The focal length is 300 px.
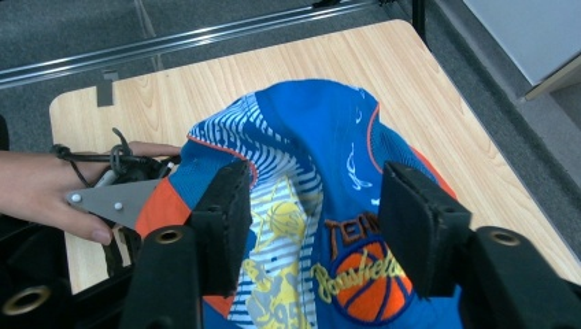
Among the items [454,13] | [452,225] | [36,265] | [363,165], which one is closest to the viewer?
[452,225]

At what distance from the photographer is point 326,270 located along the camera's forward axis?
4.61 inches

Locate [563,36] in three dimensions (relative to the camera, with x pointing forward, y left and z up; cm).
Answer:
(109.0, -101.0, 47.4)

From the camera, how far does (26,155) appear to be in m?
0.28

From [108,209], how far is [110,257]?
86 millimetres

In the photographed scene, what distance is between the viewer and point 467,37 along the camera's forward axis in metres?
1.40

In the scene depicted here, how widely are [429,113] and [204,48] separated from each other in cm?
112.0

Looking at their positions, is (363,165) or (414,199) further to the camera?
(363,165)

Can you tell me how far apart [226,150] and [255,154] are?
0.03 m

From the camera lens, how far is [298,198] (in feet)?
0.46

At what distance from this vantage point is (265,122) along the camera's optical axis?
14.5cm

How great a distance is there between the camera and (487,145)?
458 mm

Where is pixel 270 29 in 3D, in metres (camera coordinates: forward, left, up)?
(1.397, 0.088, 0.639)

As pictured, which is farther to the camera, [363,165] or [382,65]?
[382,65]

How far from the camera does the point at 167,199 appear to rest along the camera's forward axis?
19.6cm

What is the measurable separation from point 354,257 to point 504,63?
5.199 feet

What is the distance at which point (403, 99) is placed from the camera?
47.5cm

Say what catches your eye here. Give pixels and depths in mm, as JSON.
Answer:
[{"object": "cap", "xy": [322, 137], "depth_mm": 138}]
